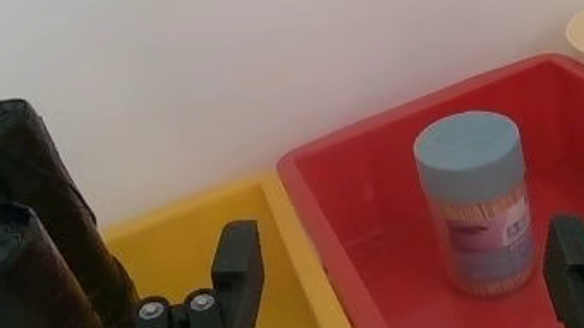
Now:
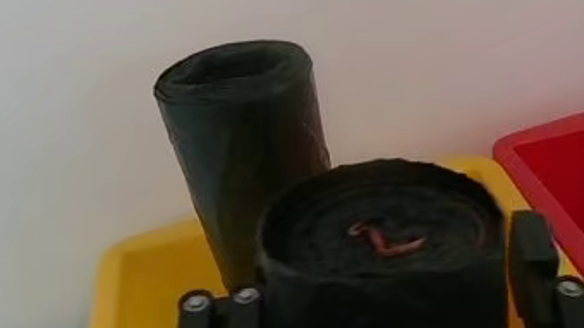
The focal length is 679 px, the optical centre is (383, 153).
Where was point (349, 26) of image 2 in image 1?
[124, 77]
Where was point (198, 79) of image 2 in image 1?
out of view
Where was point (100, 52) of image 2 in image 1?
out of view
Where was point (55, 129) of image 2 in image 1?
out of view
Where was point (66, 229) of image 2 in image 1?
out of view
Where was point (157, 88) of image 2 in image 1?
out of view
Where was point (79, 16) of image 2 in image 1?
out of view
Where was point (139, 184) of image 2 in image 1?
out of view
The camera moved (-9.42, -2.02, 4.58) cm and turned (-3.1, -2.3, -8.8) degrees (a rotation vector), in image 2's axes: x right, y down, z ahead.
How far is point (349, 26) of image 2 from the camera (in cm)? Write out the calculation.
Match in image 1: (124, 77)
Lens distortion: small
Without the rotation = (124, 77) rotated by (3.1, 2.3, 8.8) degrees = (170, 4)
Shift in x = 170 − 349 = -179 px
Pixels from centre = 170 − 383 = -213 px
Depth = (focal length × move right − pixels from centre × move ahead) ÷ shift = (679 × (-9.42) − (-213) × 4.58) ÷ (-179) = (-6396.18 − (-975.54)) ÷ (-179) = -5420.64 ÷ (-179) = 30.3 cm
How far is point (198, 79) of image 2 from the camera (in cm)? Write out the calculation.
Match in image 1: out of view, so can't triangulate
Depth by eye ≈ 20.7 cm
